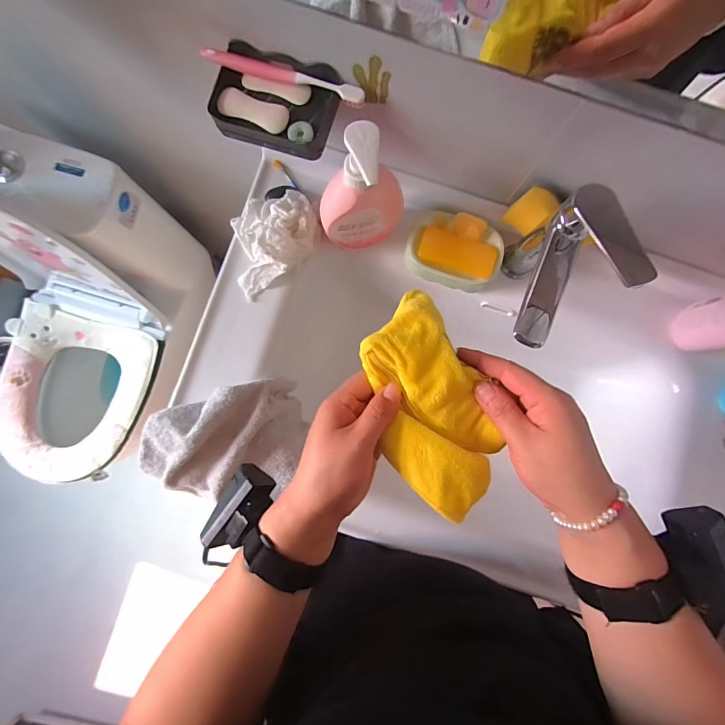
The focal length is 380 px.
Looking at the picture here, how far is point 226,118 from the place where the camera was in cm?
44.2

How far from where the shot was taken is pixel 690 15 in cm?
31.9

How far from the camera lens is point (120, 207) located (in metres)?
0.684

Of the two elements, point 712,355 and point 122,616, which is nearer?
point 712,355

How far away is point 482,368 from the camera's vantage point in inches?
12.29

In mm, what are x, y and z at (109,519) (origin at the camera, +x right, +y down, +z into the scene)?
(-981, 606, 1465)

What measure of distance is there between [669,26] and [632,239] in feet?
0.558

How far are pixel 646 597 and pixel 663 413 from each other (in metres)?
0.435

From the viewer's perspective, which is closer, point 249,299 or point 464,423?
point 464,423

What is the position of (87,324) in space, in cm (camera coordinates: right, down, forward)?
(-74.0, -10.3, 101.9)

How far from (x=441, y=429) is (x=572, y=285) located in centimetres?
44.7

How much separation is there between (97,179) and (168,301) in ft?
1.200

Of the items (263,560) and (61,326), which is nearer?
(263,560)

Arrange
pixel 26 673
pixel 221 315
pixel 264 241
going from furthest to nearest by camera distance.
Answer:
pixel 26 673
pixel 221 315
pixel 264 241

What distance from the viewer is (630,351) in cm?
60.9

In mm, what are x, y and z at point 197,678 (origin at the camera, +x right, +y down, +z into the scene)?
(-121, 232, 278)

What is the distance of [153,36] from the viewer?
1.544 feet

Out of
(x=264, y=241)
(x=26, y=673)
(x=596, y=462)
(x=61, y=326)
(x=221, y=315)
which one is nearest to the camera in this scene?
(x=596, y=462)

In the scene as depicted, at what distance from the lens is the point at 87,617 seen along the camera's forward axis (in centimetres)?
149.3

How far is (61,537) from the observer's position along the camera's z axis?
4.775 ft

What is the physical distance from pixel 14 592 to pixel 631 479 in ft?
6.885

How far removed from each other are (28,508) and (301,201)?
5.478ft

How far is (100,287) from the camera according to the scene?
0.923 m
